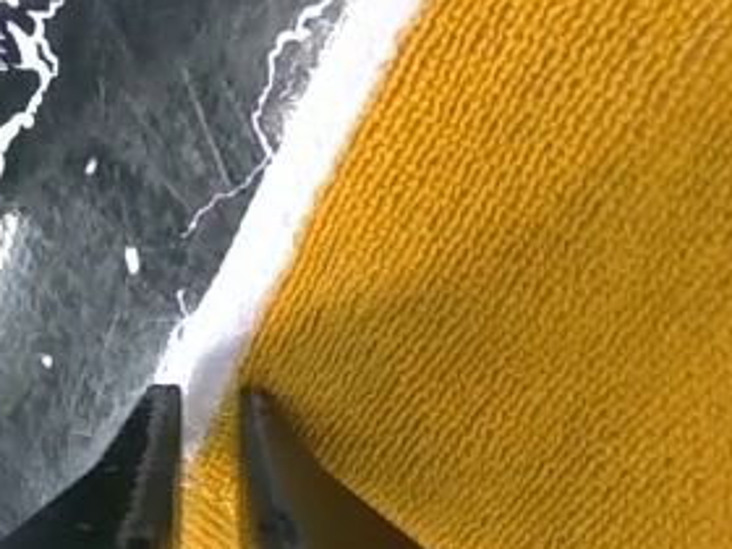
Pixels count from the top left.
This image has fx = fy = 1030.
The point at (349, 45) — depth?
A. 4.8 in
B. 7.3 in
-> A
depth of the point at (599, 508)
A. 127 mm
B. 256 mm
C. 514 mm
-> A
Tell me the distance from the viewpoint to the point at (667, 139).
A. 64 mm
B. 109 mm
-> B
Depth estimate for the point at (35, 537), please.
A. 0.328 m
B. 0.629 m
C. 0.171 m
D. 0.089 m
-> D
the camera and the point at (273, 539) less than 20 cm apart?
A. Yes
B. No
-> A
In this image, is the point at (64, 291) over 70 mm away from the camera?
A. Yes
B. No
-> A
